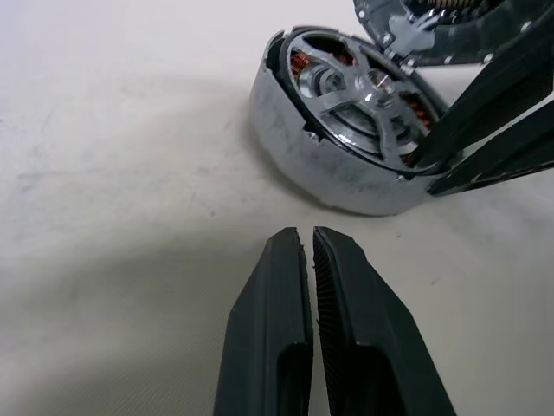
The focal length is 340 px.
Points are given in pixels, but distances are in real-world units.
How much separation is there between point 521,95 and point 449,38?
1.80 inches

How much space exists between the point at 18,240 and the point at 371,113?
129mm

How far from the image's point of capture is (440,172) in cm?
12.2

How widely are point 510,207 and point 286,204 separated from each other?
10.9 centimetres

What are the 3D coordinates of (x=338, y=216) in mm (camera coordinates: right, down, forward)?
(25, 3, 136)

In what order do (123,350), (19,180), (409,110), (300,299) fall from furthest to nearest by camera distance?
(409,110) → (19,180) → (123,350) → (300,299)

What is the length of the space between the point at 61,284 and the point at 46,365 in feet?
0.076

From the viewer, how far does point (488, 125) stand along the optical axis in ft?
0.376

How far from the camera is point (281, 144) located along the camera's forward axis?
12.8 cm

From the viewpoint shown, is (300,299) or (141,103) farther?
(141,103)

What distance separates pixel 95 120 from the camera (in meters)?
0.152

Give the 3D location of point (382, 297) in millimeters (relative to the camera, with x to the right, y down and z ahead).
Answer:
(21, 17, 67)

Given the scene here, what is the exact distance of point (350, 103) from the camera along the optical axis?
0.128m

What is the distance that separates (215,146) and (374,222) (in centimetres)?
7.5

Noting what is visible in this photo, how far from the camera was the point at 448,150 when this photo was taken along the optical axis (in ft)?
0.395

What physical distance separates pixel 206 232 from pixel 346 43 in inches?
3.98

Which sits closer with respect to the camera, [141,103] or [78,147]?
[78,147]

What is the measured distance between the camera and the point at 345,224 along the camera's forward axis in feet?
0.438

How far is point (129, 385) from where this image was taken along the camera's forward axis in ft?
0.277

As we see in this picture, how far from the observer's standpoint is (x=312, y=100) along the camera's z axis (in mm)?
122

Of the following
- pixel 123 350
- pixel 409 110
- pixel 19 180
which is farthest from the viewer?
pixel 409 110

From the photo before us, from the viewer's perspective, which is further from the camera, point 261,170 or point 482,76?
point 261,170

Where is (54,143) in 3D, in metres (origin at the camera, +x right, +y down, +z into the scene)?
(-0.091, -0.027, 0.139)
